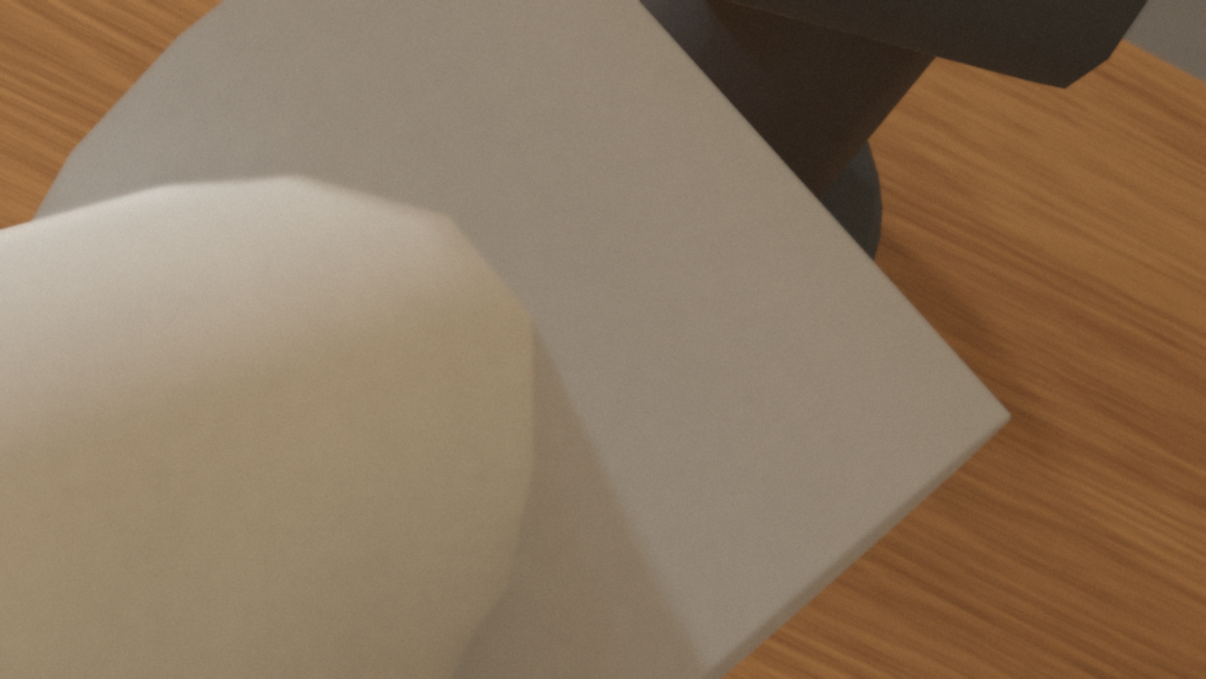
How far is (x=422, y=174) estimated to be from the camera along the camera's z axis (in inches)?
8.18

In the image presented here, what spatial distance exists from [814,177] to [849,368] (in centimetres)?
37.5

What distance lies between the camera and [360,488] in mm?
190

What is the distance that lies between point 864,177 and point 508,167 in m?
0.435

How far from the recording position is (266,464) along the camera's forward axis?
185mm

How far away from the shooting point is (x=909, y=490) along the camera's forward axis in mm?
207

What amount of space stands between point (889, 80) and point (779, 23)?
30 mm

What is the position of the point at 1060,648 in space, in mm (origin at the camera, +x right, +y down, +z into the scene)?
(112, 76, 634)

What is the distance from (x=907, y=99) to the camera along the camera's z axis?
0.702m

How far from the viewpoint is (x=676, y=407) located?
20.4 centimetres

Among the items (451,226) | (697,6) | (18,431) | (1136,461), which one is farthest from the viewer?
(1136,461)

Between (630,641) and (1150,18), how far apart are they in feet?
5.556

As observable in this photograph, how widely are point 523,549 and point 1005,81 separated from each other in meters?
0.535

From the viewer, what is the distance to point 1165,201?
71.9 cm

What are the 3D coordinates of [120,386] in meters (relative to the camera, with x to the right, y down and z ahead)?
(-0.034, 0.003, 0.180)

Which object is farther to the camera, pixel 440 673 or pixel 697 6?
pixel 697 6

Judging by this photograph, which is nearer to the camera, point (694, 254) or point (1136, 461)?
point (694, 254)

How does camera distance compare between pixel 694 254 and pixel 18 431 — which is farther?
pixel 694 254

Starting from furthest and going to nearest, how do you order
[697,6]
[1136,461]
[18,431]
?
[1136,461] → [697,6] → [18,431]

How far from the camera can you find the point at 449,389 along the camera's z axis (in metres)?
0.198

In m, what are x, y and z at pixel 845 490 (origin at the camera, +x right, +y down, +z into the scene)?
(0.019, 0.012, 0.205)

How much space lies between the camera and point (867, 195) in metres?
0.634

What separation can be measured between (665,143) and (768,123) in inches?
13.71
